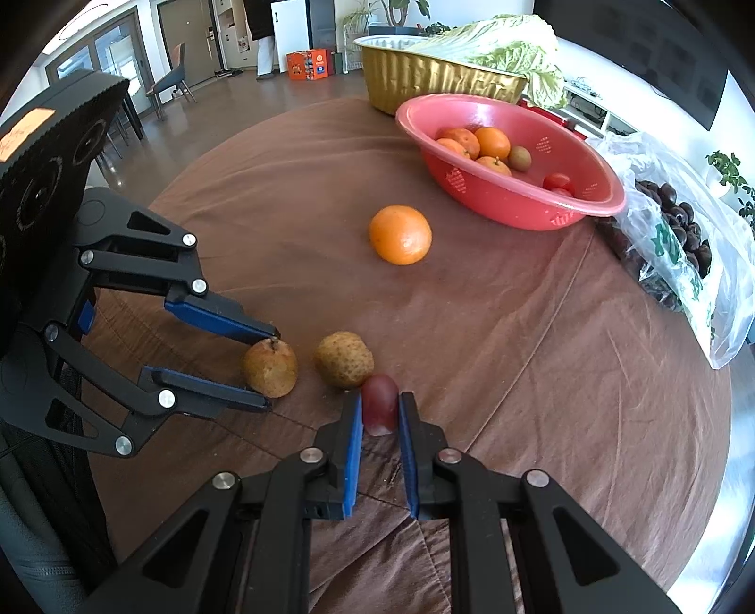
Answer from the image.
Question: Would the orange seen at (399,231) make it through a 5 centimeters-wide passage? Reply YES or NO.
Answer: YES

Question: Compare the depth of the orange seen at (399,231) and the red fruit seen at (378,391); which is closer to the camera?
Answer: The red fruit

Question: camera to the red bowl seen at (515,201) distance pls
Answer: Approx. 15.0 centimeters

